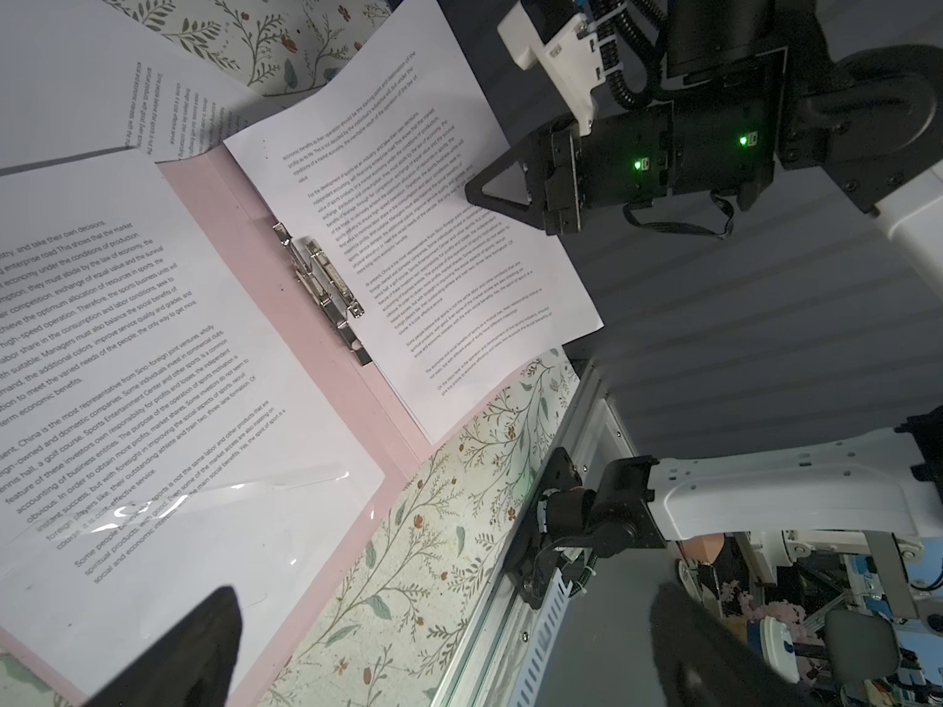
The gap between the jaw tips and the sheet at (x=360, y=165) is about 36.7 centimetres.
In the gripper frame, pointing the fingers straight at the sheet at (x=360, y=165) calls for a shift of 7.1 centimetres left and 7.4 centimetres up.
